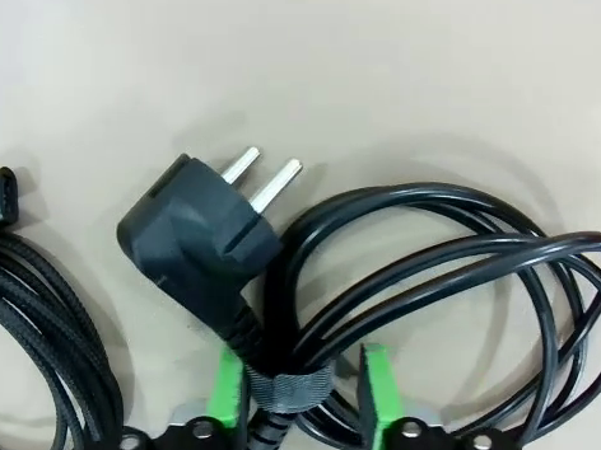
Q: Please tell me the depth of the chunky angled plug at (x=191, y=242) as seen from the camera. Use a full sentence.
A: Measured from the camera, the chunky angled plug at (x=191, y=242) is 10.9 centimeters away.
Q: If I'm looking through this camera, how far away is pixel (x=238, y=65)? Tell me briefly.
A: Pixel (x=238, y=65) has a depth from the camera of 12.6 centimeters.
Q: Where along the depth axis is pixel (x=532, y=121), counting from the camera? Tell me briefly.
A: Looking through the camera, pixel (x=532, y=121) is about 13.7 centimeters away.
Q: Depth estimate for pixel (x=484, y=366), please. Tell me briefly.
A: The depth at pixel (x=484, y=366) is 16.3 centimeters.
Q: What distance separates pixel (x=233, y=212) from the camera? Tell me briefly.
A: The picture puts pixel (x=233, y=212) at a depth of 11.0 centimeters.
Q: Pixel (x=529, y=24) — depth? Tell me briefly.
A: The distance between the lens and pixel (x=529, y=24) is 12.8 centimeters.
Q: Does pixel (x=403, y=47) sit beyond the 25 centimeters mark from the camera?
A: no
